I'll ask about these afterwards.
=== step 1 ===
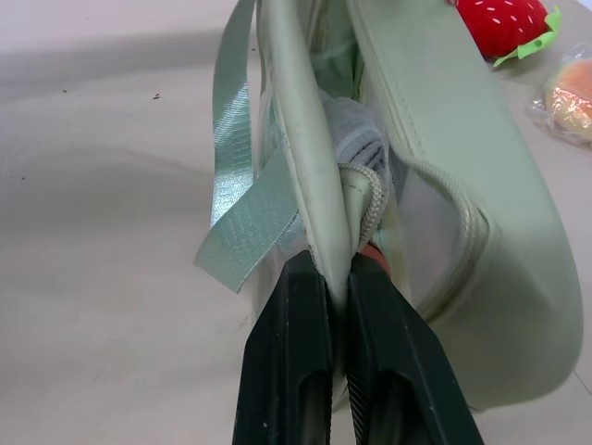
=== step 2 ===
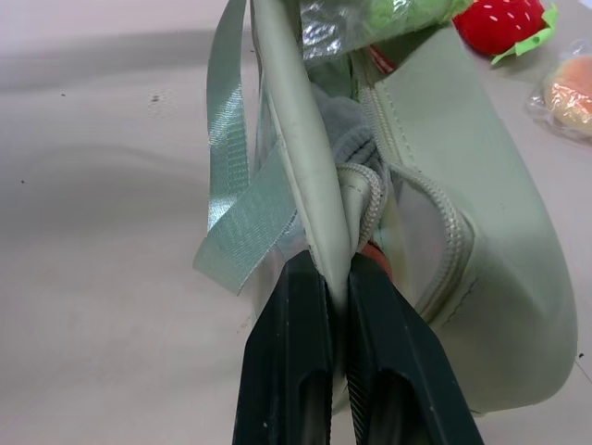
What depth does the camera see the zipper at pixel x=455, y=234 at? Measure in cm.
8.2 cm

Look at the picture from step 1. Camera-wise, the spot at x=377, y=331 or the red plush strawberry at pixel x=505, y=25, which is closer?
The spot at x=377, y=331

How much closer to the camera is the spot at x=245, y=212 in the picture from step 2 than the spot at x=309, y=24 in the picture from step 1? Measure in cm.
2.5 cm

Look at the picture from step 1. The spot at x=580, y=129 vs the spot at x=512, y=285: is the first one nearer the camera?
No

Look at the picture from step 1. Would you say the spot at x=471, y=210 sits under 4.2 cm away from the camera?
No

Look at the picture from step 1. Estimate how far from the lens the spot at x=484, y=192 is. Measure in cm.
9.4 cm

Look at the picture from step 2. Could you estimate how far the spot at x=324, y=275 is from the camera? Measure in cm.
7.4 cm

